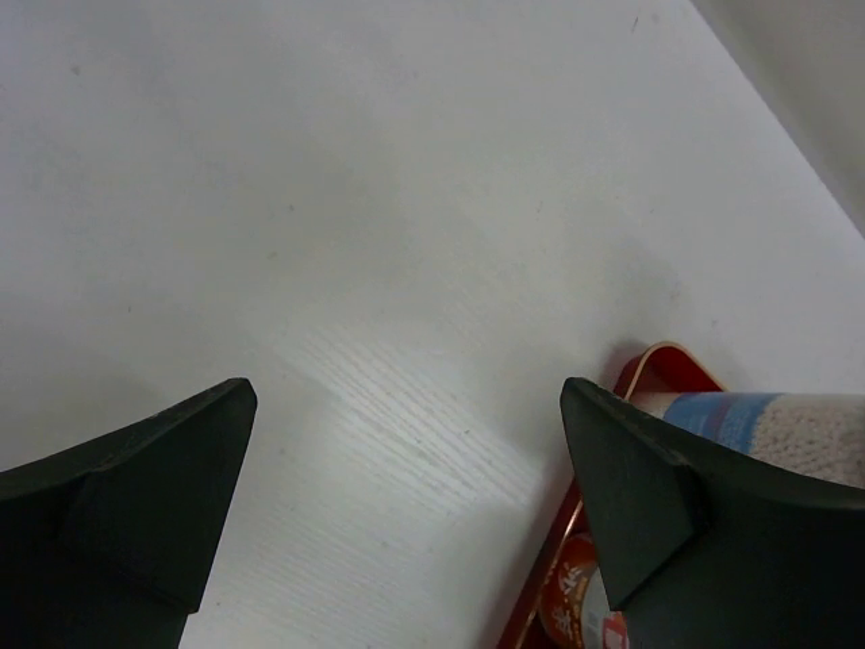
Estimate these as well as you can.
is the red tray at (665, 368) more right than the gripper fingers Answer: yes
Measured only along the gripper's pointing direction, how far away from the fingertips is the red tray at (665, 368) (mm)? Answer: 109 mm
